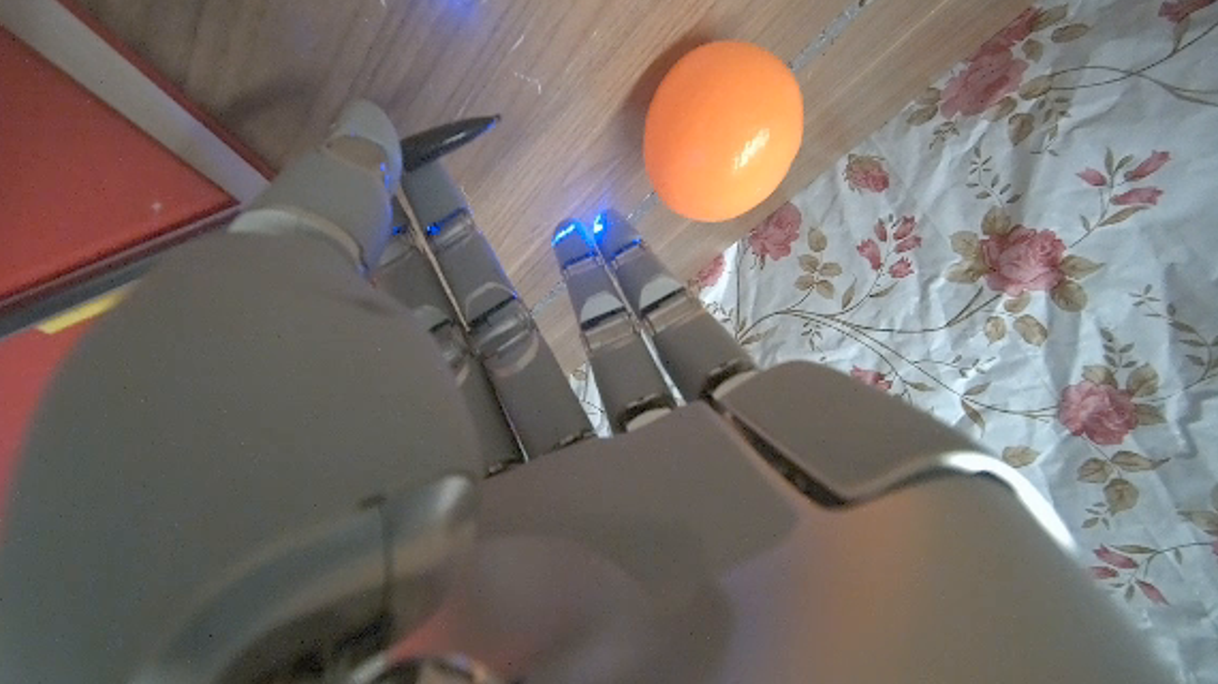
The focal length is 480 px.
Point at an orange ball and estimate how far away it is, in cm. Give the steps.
Location: (723, 129)
Edges: (644, 131), (802, 131)
Span in the image = 802 - 644 = 158 px
Actual span: about 7.0 cm
Distance = focal length * actual span / span in the image = 480 * 7.0 / 158 = 21.3 cm
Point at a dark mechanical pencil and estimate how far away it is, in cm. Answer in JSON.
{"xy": [13, 317], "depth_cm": 11.9}
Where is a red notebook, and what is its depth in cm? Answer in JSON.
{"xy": [13, 127], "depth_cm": 9.0}
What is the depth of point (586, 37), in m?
0.195
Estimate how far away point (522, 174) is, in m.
0.246
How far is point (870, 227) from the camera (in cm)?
48.9
